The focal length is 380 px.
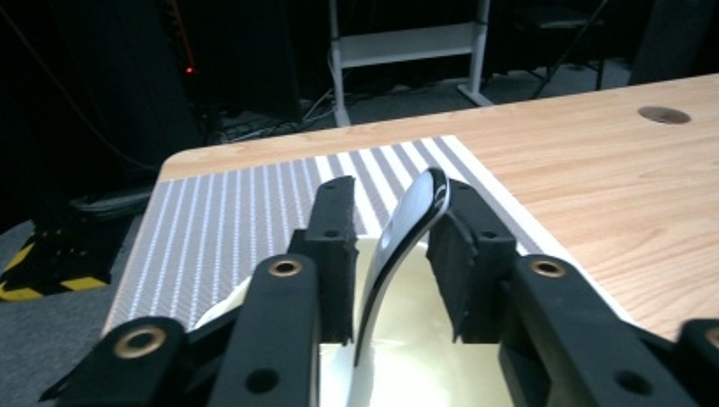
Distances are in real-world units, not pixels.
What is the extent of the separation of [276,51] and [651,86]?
142.1 centimetres

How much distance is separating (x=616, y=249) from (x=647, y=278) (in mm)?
27

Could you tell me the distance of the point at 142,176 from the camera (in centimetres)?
149.2

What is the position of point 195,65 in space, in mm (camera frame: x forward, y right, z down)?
(1888, -811, -682)

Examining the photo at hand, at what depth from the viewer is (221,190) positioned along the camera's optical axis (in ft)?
1.153

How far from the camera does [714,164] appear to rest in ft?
1.114

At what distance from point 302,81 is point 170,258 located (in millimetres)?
2000

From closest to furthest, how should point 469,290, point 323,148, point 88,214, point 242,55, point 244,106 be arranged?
point 469,290 → point 323,148 → point 88,214 → point 242,55 → point 244,106

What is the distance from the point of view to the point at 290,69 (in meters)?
1.622

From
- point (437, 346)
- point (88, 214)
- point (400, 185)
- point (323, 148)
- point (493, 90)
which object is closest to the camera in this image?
point (437, 346)

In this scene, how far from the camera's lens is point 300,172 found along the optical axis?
367mm

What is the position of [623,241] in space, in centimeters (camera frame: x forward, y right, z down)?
(26.8, 18.9, 2.7)

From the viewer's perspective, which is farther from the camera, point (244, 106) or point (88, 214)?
point (244, 106)

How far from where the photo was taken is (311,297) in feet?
0.214

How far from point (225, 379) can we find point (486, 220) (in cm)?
6.2

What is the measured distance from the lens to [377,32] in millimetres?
2040

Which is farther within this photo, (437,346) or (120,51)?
(120,51)

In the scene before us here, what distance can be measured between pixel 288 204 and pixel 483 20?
1913 mm

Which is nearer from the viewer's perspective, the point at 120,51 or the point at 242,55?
the point at 120,51

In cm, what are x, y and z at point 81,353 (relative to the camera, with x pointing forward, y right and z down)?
(102.0, -74.7, 40.4)

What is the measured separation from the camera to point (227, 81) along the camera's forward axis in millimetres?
1887

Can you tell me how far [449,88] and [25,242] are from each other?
2.094 metres

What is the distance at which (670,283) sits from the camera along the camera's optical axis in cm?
23.6
